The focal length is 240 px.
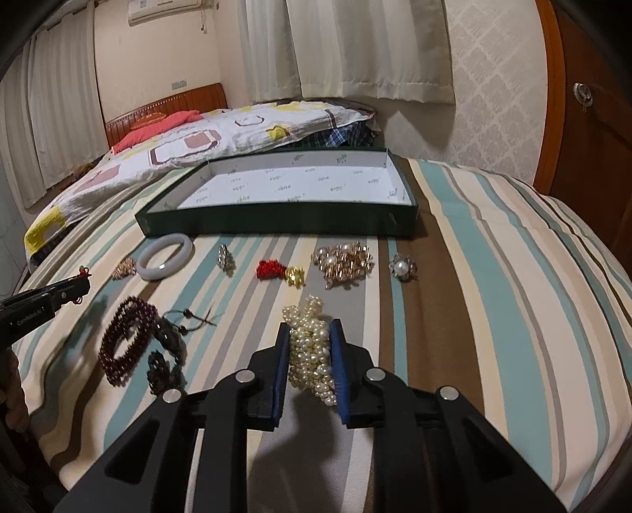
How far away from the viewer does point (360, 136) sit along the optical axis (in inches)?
35.57

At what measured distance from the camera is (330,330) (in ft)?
0.382

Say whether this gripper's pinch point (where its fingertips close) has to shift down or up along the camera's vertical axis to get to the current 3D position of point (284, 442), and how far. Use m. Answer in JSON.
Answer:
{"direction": "down", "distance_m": 0.051}

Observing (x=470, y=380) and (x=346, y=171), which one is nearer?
(x=470, y=380)

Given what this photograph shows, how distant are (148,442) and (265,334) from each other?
0.360ft

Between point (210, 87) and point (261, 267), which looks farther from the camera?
point (210, 87)

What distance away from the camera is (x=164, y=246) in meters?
0.247

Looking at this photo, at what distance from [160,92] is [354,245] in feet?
9.675

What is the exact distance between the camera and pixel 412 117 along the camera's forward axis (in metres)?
0.755

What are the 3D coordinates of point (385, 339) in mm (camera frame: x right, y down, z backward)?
(48, 43, -142)

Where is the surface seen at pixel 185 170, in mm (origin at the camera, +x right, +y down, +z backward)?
(-309, -252, -513)

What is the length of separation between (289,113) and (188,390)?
1.011m

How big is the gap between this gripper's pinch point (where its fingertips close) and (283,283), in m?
0.067

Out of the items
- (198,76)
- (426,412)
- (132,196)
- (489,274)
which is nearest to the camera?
(426,412)

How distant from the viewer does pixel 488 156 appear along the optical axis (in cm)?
58.6

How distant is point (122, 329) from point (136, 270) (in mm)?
89

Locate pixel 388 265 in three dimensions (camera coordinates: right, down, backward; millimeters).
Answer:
(66, -4, -192)

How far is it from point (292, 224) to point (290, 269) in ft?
0.189

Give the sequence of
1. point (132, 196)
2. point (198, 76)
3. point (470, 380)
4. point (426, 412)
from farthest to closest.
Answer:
point (198, 76), point (132, 196), point (470, 380), point (426, 412)

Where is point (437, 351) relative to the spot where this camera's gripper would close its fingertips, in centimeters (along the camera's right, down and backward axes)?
(7.9, 1.4, 0.0)

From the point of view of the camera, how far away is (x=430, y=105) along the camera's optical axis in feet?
2.154

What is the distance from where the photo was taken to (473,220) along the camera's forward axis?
233 mm

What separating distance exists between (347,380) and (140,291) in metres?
0.211

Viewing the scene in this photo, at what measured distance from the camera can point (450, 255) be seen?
19.2cm

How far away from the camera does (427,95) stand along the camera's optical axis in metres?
0.575

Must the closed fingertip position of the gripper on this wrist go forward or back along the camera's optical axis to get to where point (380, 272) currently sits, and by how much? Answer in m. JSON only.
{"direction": "forward", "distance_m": 0.058}
